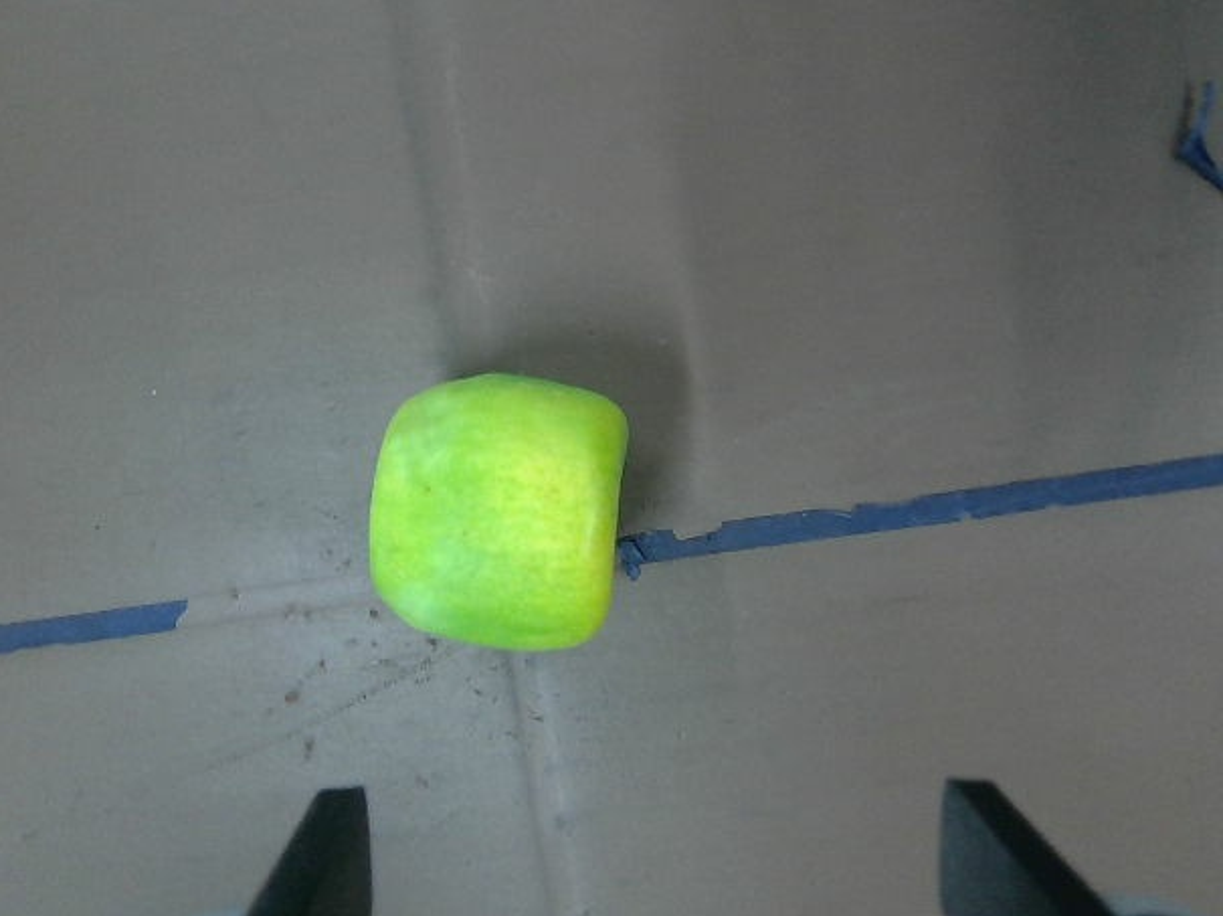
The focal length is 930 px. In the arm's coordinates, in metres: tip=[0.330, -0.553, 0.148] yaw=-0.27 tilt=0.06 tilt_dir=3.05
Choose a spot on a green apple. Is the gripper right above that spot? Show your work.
Green apple: at (498, 480)
Where the gripper would land: (646, 594)
Error right in the image ≈ -0.037 m
Error up in the image ≈ 0.047 m
Image right, in the arm's axes = (cos(yaw), sin(yaw)) = (cos(-0.27), sin(-0.27)) = (0.964, -0.267)
Image up, in the arm's axes = (-sin(yaw), cos(yaw)) = (0.267, 0.964)
Move = error right × image right + error up × image up = -0.037 × (0.964, -0.267) + 0.047 × (0.267, 0.964) = (-0.023, 0.055) m
Goal = tip + move = (0.330, -0.553) + (-0.023, 0.055) = (0.307, -0.498) m
Distance to move = √((-0.023)² + 0.055²) = 0.060 m
Lined up (within 0.02 m)? 0.060 ≥ 0.02, so no
